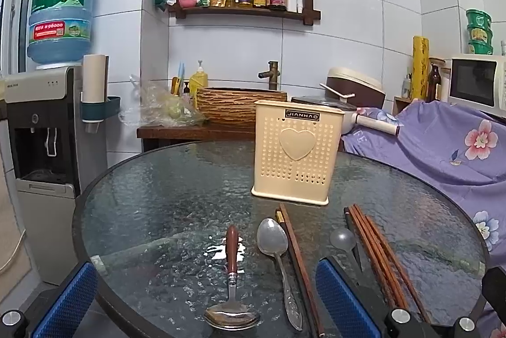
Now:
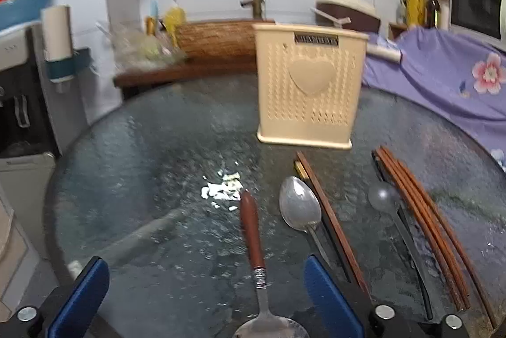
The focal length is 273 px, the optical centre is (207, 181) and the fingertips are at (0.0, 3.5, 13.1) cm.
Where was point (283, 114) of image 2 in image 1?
[273, 174]
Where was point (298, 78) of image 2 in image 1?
[286, 145]
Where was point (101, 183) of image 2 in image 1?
[114, 216]
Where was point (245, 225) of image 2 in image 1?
[227, 246]
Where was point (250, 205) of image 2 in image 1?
[234, 234]
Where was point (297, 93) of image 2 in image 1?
[285, 158]
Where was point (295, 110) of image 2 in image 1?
[282, 171]
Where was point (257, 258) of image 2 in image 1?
[232, 266]
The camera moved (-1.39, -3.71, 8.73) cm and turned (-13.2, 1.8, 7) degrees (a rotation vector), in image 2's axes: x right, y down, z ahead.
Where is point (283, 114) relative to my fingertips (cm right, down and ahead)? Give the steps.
Same point in image 1: (273, 174)
Lens distortion: too large to triangulate
Depth ~ 33.7 cm
Right of the camera ~ 9.8 cm
Down from the camera ~ -8.7 cm
Offset = (right, down, depth) - fingertips = (9.8, -8.7, 33.7) - (0.0, 3.5, 13.1) = (9.8, -12.2, 20.6) cm
Between the fingers? no
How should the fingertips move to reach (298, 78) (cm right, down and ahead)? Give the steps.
Same point in image 1: (286, 145)
Lens distortion: too large to triangulate
Depth ~ 30.0 cm
Right of the camera ~ 11.0 cm
Down from the camera ~ -12.5 cm
Offset = (right, down, depth) - fingertips = (11.0, -12.5, 30.0) - (0.0, 3.5, 13.1) = (11.0, -16.0, 16.9) cm
Between the fingers? no
